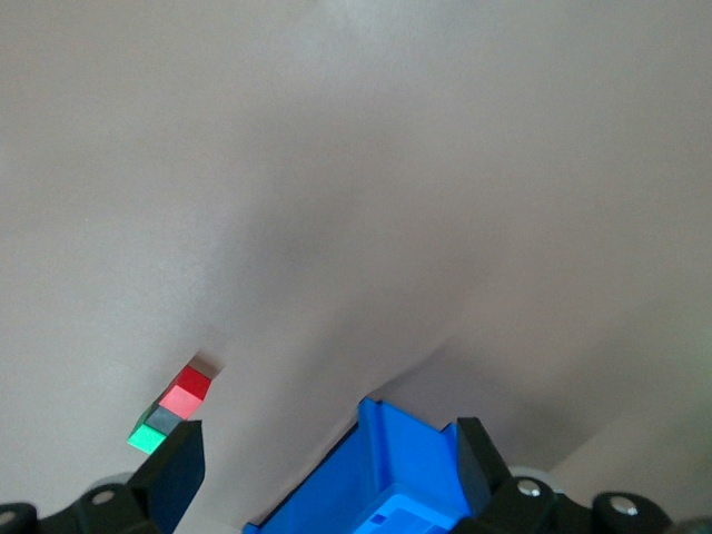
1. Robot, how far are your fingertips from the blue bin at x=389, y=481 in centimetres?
28.1 cm
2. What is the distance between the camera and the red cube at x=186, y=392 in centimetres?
45.9 cm
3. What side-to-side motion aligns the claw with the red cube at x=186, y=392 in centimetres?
17.1 cm to the left
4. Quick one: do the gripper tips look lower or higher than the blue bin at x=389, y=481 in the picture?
higher
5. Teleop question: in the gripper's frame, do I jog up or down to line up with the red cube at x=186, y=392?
down
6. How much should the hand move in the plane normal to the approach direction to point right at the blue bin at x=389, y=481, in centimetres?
4.2 cm to the right, then 16.7 cm down
